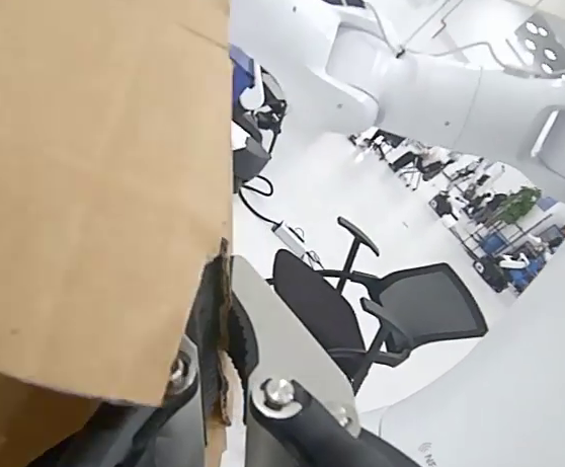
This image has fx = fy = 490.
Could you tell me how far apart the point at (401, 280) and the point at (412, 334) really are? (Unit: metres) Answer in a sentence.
A straight line from the point at (401, 280) to the point at (412, 334) would be 0.374 metres long.

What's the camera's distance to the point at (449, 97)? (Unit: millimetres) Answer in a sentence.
The point at (449, 97) has a depth from the camera of 505 millimetres.

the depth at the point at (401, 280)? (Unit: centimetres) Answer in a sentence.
Relative to the camera, the point at (401, 280) sits at a depth of 195.7 centimetres.

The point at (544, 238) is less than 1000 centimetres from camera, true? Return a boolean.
true

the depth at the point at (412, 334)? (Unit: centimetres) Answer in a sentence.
The estimated depth of the point at (412, 334) from the camera is 161.5 centimetres.

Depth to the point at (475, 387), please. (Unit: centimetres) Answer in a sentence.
The depth of the point at (475, 387) is 42.3 centimetres.

